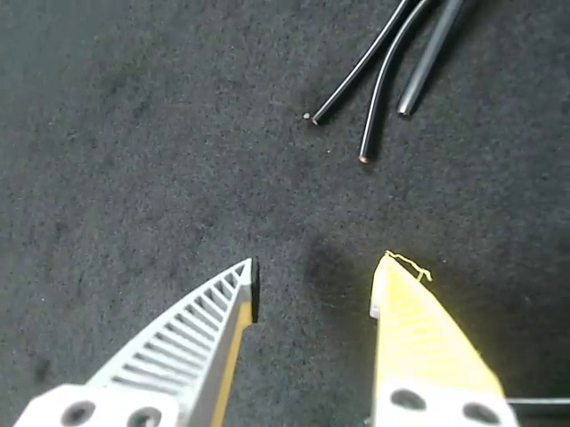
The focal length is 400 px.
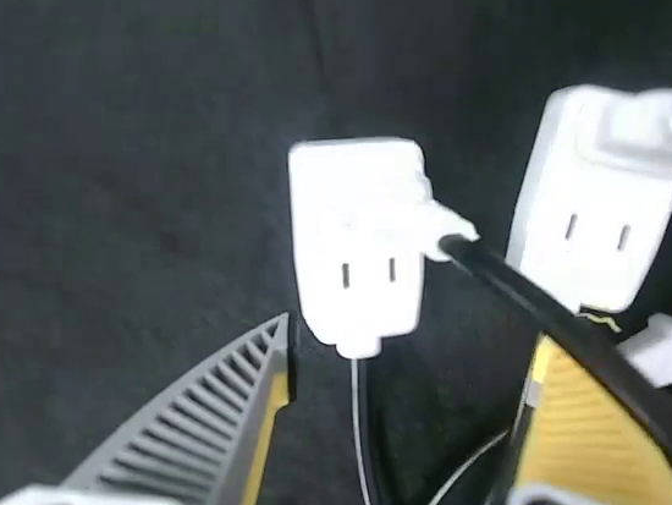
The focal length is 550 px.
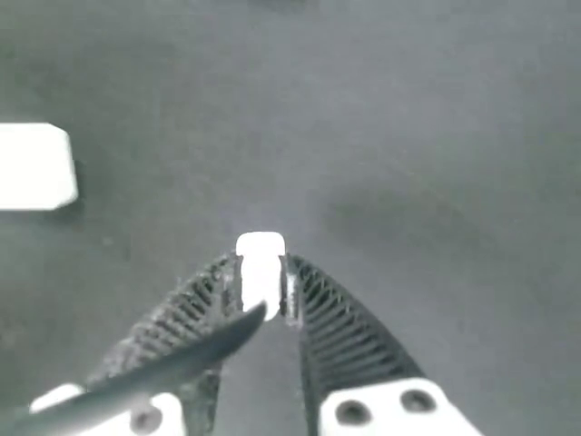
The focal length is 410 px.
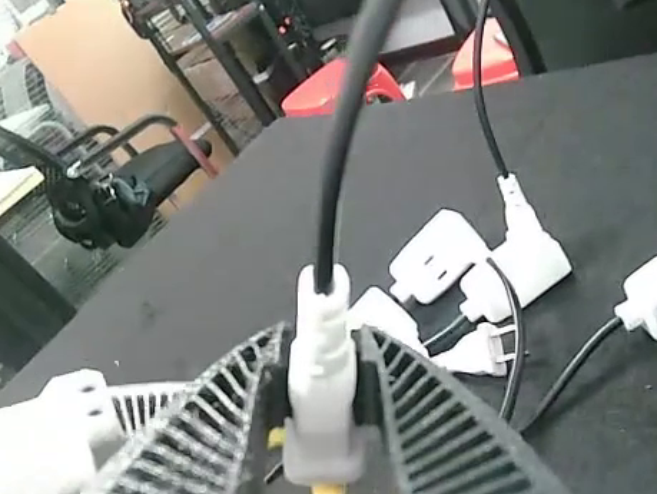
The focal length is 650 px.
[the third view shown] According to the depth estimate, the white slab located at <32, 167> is 16.8 centimeters from the camera.
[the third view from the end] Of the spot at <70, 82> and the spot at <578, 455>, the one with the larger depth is the spot at <70, 82>.
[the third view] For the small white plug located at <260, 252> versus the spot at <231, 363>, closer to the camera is the small white plug located at <260, 252>.
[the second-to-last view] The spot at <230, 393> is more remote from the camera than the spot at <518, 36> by 3.9 centimeters.
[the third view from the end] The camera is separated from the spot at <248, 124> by 13.9 centimeters.
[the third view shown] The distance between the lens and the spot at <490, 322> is 19.3 centimeters.
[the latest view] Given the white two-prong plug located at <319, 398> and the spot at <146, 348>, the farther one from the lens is the spot at <146, 348>.
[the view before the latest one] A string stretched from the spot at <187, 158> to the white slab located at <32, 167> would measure 6.2 centimeters.
